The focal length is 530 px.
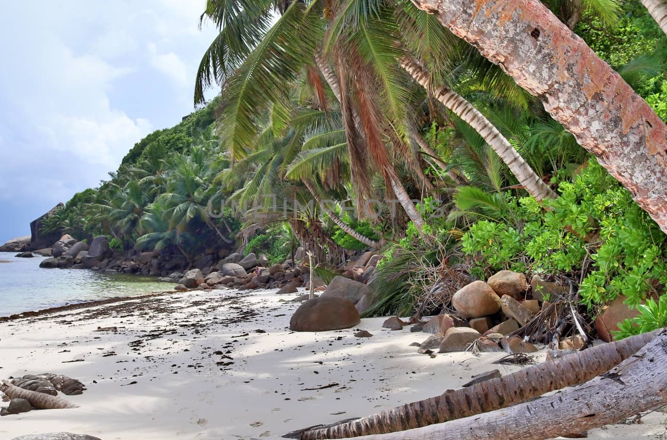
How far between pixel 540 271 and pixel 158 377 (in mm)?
5073

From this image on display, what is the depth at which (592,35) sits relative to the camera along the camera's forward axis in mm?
13615

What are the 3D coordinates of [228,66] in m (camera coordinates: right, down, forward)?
(-1.91, -2.80, 9.58)

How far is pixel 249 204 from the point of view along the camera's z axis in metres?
22.9

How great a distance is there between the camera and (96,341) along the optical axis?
8.93 m

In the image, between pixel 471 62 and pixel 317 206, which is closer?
pixel 471 62

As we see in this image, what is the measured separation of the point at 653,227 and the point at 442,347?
2.55 metres

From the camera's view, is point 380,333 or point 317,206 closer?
point 380,333

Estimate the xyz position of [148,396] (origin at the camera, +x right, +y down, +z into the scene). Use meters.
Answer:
(-1.80, 1.71, 5.16)

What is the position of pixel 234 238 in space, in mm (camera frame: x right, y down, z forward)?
(-7171, 1351, 38148)

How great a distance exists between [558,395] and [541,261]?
4594 millimetres

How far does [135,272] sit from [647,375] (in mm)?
42535

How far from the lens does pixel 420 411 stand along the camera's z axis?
10.9ft

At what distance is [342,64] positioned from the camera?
9.71 meters

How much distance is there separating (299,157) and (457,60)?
773cm

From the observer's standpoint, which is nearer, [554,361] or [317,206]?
[554,361]

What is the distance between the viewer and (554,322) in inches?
251

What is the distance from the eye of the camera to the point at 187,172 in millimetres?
36751

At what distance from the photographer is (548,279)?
24.1 ft

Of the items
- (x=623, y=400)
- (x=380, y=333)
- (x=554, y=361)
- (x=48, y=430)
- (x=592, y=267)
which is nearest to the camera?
(x=623, y=400)

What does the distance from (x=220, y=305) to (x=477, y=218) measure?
8105 millimetres

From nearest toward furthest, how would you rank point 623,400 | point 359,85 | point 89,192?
1. point 623,400
2. point 359,85
3. point 89,192

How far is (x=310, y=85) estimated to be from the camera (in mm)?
13614
